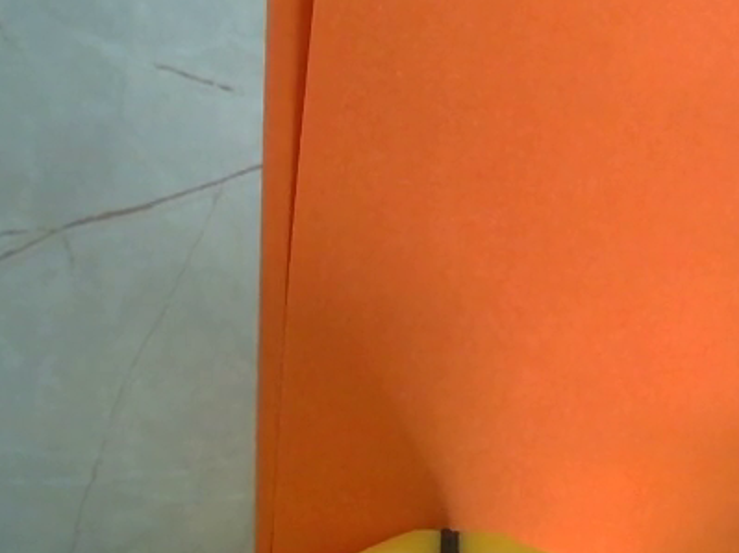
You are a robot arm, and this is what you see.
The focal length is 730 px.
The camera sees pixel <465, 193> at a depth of 3 inches.
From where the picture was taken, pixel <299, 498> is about 3 inches away.
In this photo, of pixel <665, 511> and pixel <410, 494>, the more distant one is pixel <665, 511>.
